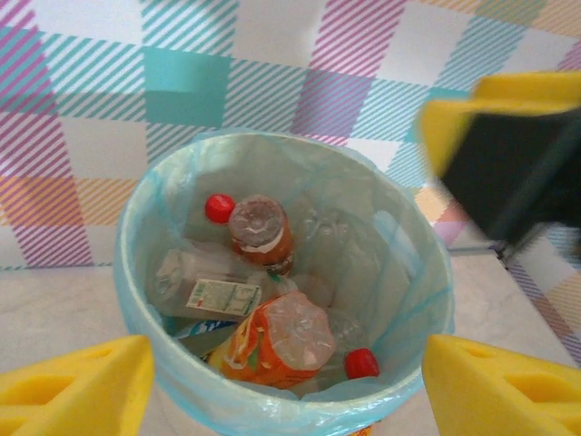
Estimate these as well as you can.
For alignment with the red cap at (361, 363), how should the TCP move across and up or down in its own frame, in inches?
2.6 in to the right, then 6.8 in down
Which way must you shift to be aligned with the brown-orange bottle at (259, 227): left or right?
Left
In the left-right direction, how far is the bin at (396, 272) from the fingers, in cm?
11.1 cm to the right
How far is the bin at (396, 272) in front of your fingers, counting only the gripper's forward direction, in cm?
22.9 cm
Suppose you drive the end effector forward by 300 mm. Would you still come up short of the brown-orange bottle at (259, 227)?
No
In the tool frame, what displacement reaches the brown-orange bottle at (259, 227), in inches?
1.0 in to the left, then 3.3 in down, then 9.3 in forward
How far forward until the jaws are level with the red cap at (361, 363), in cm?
15.2 cm
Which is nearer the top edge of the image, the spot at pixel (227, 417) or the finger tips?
The finger tips
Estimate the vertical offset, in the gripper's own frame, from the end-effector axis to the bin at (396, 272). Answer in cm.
13.1 cm down
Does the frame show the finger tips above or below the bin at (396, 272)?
Below
